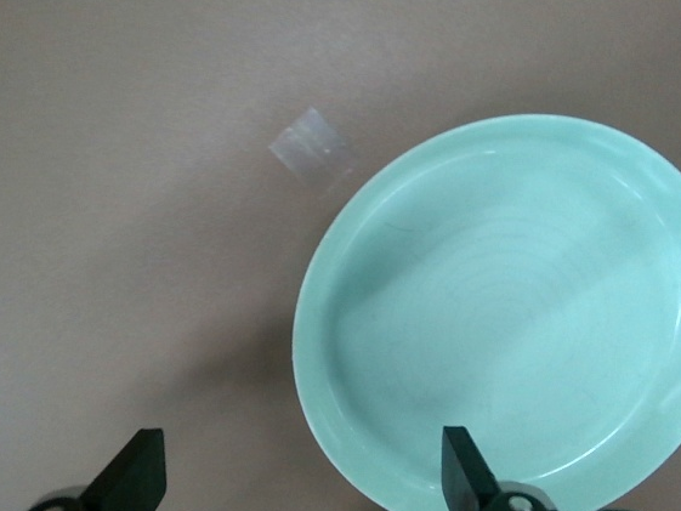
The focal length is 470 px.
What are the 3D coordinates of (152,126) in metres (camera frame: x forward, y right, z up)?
(0.183, -0.074, 0.050)

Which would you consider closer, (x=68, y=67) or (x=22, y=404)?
(x=68, y=67)

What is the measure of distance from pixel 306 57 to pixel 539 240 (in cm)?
12.0

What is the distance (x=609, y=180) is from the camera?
0.616ft

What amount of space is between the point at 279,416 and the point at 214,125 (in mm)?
129

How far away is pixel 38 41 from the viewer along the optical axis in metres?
0.174

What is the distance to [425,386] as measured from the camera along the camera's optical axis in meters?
0.207

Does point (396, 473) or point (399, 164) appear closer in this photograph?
point (399, 164)

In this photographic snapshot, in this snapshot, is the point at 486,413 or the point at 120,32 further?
the point at 486,413

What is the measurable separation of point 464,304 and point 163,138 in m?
0.141

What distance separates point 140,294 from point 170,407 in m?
0.053

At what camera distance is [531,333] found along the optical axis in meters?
0.206

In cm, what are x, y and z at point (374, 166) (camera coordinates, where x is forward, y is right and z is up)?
(19.2, 1.4, 3.6)

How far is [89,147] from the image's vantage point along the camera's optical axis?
183mm

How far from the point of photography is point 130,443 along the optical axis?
134 millimetres

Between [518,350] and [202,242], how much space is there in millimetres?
144

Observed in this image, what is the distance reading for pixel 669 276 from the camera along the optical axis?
0.202 meters

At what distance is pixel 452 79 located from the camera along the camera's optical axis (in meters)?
0.186

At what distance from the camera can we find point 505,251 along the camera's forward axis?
19.8 centimetres

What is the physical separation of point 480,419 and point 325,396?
7.3cm

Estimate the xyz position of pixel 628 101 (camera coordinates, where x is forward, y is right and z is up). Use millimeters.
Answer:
(192, 117, 63)
